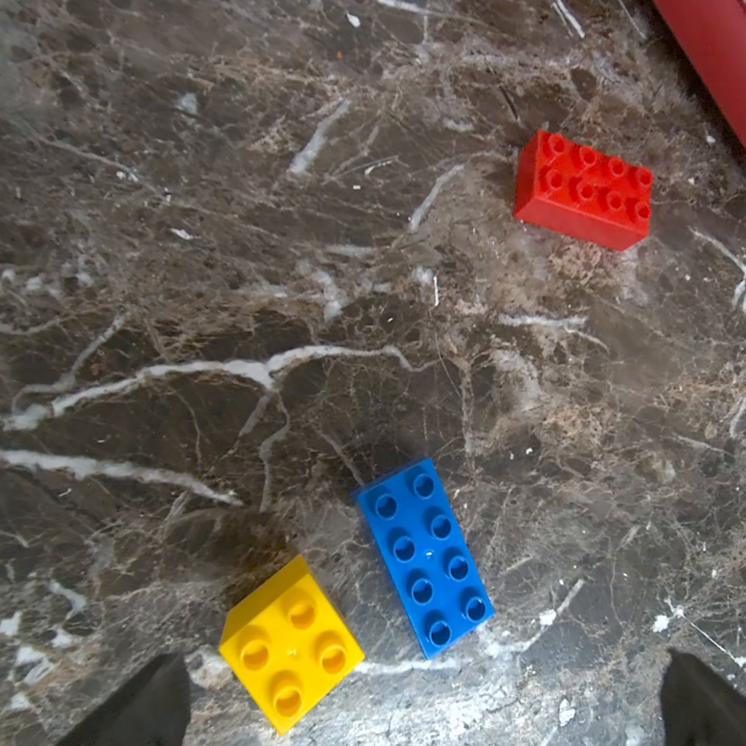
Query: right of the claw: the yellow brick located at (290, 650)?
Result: No
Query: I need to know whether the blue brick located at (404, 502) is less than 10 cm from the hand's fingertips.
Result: Yes
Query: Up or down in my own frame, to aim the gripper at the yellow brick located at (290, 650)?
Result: down
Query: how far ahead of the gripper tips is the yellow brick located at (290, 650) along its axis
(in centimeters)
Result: 3.6
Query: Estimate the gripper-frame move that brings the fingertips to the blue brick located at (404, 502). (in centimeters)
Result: 0.8 to the left; 2.1 down; 8.3 forward
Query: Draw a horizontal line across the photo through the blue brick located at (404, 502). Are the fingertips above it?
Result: No
